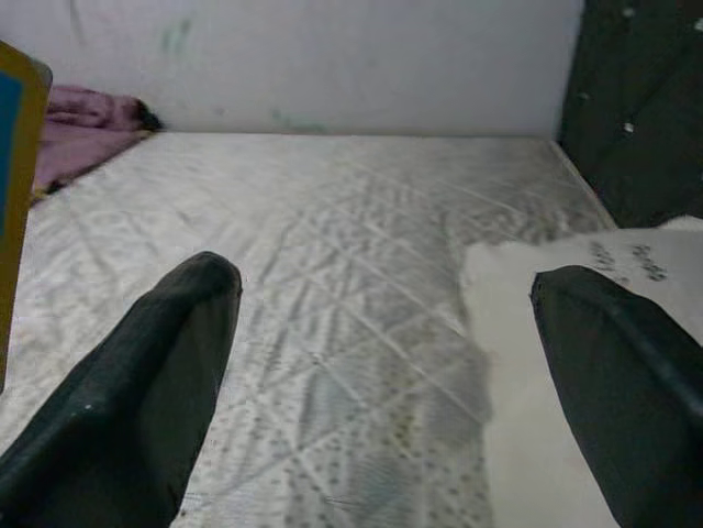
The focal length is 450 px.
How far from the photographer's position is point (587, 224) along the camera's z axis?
0.88 metres

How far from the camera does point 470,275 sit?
2.204 ft

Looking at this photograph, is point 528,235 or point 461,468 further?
point 528,235

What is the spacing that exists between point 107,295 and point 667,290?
0.78 metres

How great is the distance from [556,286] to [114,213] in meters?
1.07

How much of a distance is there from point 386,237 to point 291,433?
0.45 meters

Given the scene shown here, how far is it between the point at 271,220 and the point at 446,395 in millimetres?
536

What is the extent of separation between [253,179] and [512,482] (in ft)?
3.00

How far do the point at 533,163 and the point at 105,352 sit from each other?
120.9 centimetres

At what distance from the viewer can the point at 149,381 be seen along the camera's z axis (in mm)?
61

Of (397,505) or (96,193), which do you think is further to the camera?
(96,193)

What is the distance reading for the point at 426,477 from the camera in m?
0.47

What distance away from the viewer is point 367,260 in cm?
80.7

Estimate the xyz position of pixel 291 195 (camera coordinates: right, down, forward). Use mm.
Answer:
(-138, -151, 1034)

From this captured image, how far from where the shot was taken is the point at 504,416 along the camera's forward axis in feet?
1.41

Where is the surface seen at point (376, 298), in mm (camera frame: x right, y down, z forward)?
(40, 61, 718)

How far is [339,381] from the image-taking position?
58.0 centimetres

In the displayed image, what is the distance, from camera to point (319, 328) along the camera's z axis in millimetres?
662

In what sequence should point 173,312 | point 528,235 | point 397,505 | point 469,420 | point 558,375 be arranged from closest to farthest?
point 173,312, point 558,375, point 397,505, point 469,420, point 528,235

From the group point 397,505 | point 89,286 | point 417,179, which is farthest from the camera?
point 417,179

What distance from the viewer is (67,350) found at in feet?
2.11

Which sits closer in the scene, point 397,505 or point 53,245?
point 397,505

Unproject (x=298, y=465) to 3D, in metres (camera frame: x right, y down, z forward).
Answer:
(-0.057, 0.221, 0.483)
